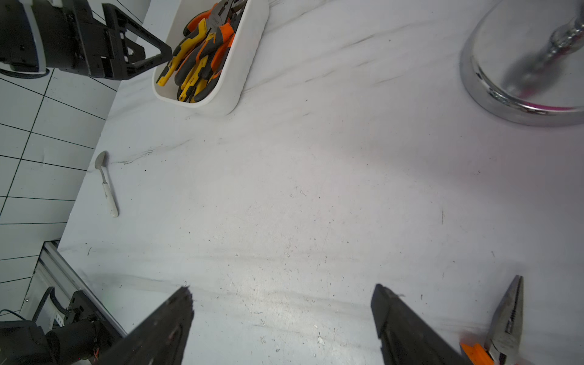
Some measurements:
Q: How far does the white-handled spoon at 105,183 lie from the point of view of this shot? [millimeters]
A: Approximately 467 millimeters
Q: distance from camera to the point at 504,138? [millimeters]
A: Approximately 220 millimeters
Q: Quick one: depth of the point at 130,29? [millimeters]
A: Approximately 223 millimeters
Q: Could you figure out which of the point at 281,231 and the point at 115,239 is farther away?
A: The point at 115,239
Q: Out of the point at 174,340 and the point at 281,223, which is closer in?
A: The point at 174,340
